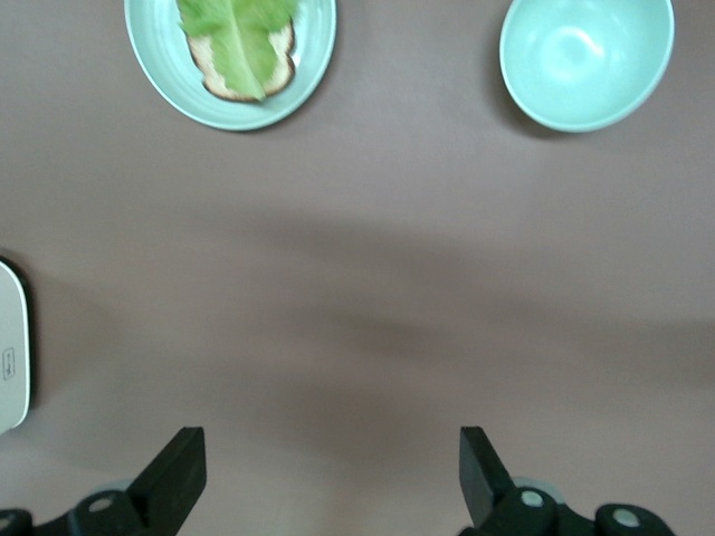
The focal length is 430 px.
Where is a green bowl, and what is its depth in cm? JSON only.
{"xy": [582, 60], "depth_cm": 39.3}
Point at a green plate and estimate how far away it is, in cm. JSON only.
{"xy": [158, 38], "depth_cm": 41.9}
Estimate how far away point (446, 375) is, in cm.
50.1
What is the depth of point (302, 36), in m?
0.41
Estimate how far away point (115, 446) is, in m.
0.57
